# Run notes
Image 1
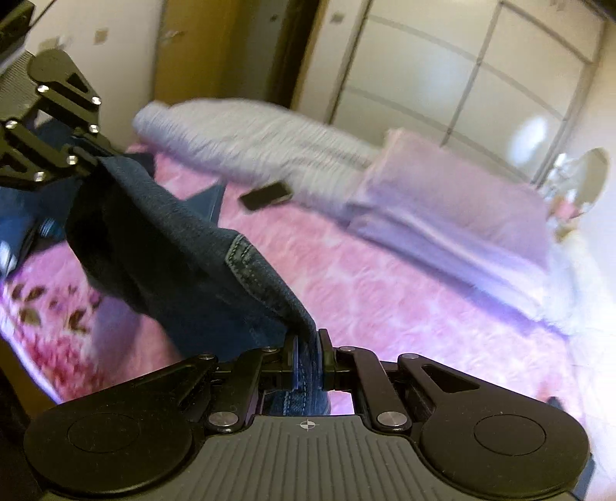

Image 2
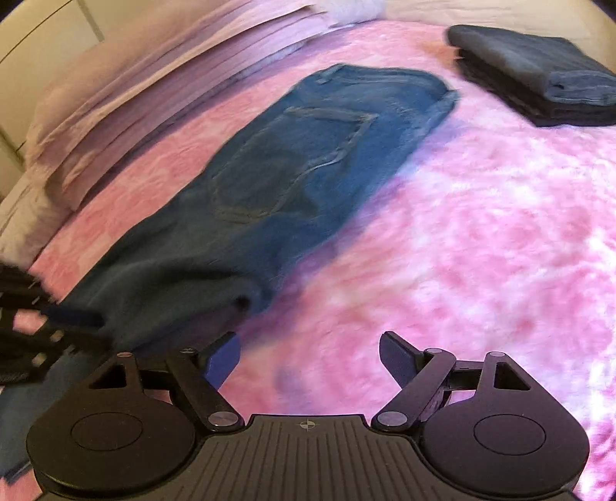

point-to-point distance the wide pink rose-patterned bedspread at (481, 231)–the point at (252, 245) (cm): 17.5
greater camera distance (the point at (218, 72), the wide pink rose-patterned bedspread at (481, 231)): point at (218, 72)
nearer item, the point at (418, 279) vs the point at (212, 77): point at (418, 279)
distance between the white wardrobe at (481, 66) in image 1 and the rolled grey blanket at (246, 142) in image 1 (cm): 173.6
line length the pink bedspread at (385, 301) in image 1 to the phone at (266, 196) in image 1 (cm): 46.8
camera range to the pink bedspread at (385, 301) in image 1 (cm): 71.4
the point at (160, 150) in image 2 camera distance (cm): 46.8
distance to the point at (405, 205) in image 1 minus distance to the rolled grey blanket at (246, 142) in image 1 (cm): -17.5
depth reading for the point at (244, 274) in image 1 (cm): 11.5
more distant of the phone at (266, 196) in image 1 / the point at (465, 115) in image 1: point at (465, 115) in image 1
